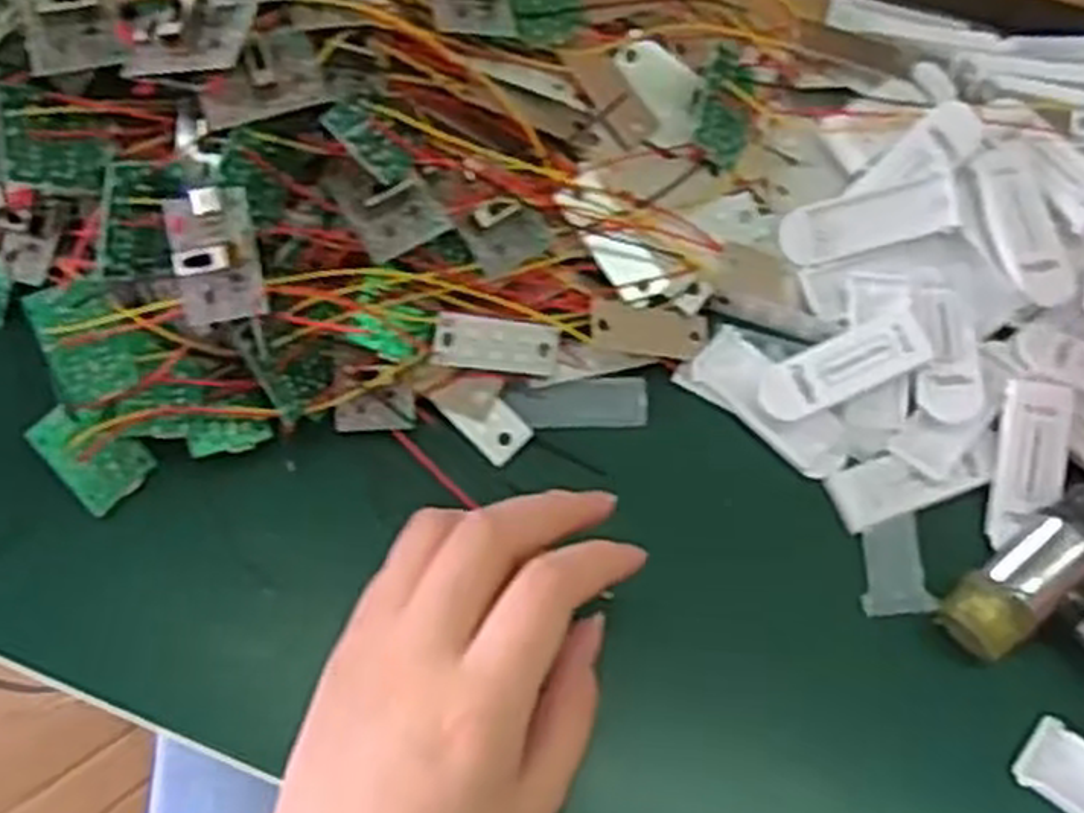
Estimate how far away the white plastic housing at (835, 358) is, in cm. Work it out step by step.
Endpoints: (758, 406), (923, 329)
Actual size ~ 5.9 cm
Size in the image = sqrt((923 - 758)**2 + (406 - 329)**2) = 182 px
Focal length ~ 1150 px
Distance from the camera = focal length * actual size / size in the image = 1150 * 5.9 / 182 = 37.3 cm
